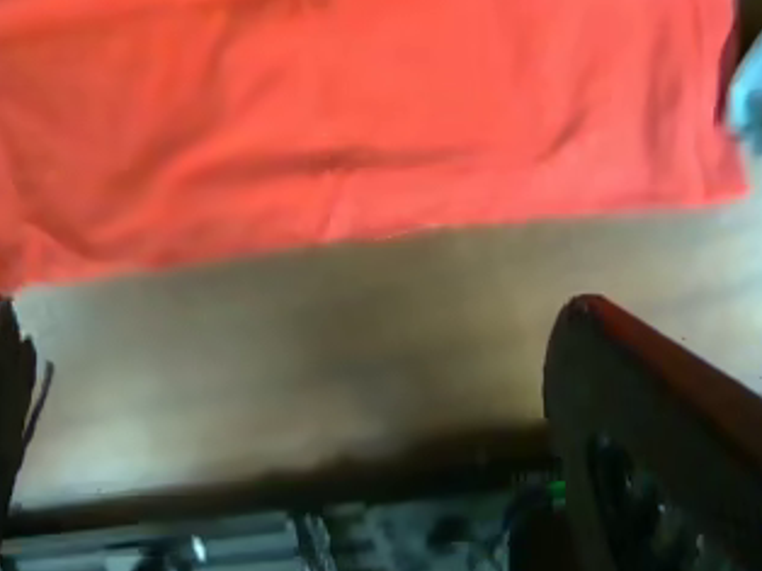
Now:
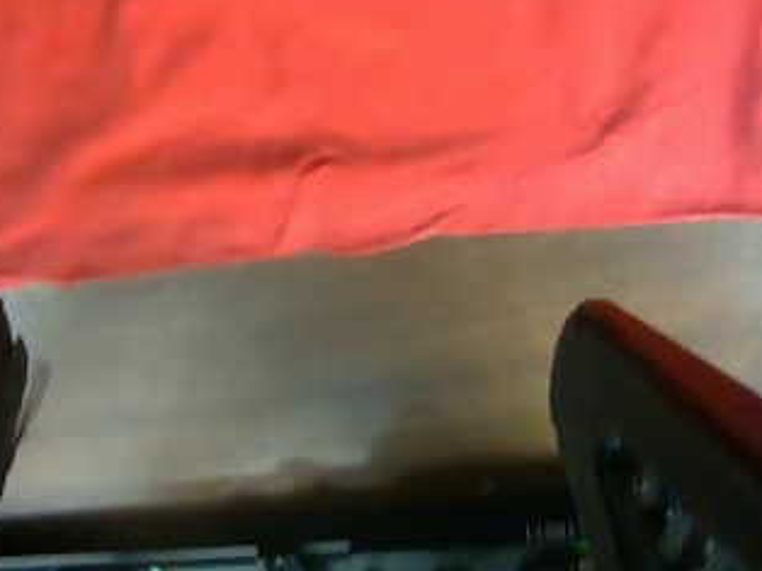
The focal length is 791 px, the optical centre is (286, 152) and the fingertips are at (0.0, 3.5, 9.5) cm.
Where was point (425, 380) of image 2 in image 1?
[427, 357]
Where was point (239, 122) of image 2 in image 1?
[300, 138]
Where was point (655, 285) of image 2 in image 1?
[602, 266]
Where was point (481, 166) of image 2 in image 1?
[474, 169]
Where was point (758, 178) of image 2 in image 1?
[665, 177]
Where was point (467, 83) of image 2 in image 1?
[463, 109]
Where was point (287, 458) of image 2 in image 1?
[314, 434]
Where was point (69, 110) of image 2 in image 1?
[172, 129]
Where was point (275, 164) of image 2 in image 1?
[325, 168]
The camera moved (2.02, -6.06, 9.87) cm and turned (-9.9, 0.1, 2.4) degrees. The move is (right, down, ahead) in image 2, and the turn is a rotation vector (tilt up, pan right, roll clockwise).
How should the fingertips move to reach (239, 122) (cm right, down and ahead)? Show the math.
Match in image 1: (300, 138)
Lens distortion: small
With the camera's turn undone = (300, 138) rotated by (9.9, -0.1, -2.4) degrees = (295, -1)
Shift in y = -1 − 122 = -123 px
Pixels from centre = -1 − 152 = -153 px
Depth = (focal length × move down − pixels from centre × move ahead) / shift = (791 × (-6.06) − (-153) × 9.87) / (-123) = (-4793.46 − (-1510.11)) / (-123) = -3283.35 / (-123) = 26.7 cm
Right of the camera = (x − centre x) × depth / focal length = (239 − 286) × 26.7 / 791 = -1.6 cm
Down from the camera = (y − centre y) × depth / focal length = (122 − 152) × 26.7 / 791 = -1.0 cm
Offset = (right, down, depth) − fingertips = (-1.6, -1.0, 26.7) − (0.0, 3.5, 9.5) = (-1.6, -4.5, 17.2) cm
Would closing now pinch that exact spot? no
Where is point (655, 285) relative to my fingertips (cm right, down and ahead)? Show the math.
Match in image 1: (602, 266)
Lens distortion: small
With the camera's turn undone = (602, 266) rotated by (9.9, -0.1, -2.4) degrees = (599, 115)
Shift in y = 115 − 285 = -170 px
Pixels from centre = 115 − 152 = -37 px
Depth = (focal length × move down − pixels from centre × move ahead) / shift = (791 × (-6.06) − (-37) × 9.87) / (-170) = (-4793.46 − (-365.19)) / (-170) = -4428.27 / (-170) = 26.0 cm
Right of the camera = (x − centre x) × depth / focal length = (655 − 286) × 26.0 / 791 = 12.1 cm
Down from the camera = (y − centre y) × depth / focal length = (285 − 152) × 26.0 / 791 = 4.4 cm
Offset = (right, down, depth) − fingertips = (12.1, 4.4, 26.0) − (0.0, 3.5, 9.5) = (12.1, 0.9, 16.5) cm
Would closing now pinch that exact spot? no
